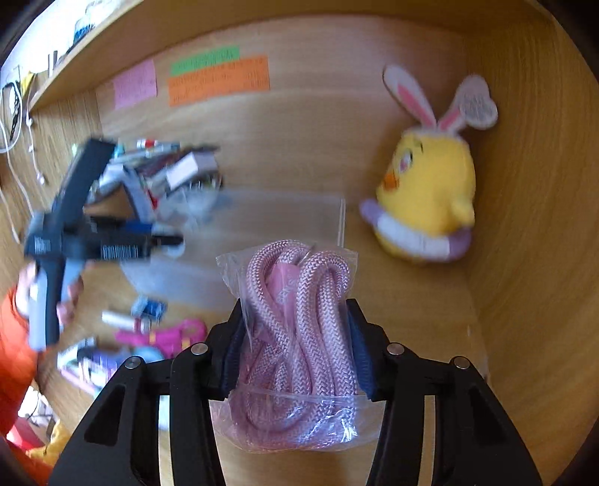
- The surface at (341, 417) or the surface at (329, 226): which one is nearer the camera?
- the surface at (341, 417)
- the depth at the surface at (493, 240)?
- 20.2 cm
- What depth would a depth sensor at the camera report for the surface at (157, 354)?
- 18.2 cm
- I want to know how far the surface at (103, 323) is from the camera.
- 22.2 cm
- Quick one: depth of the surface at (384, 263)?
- 30.0 cm
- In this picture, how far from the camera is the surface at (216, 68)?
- 29.1 cm
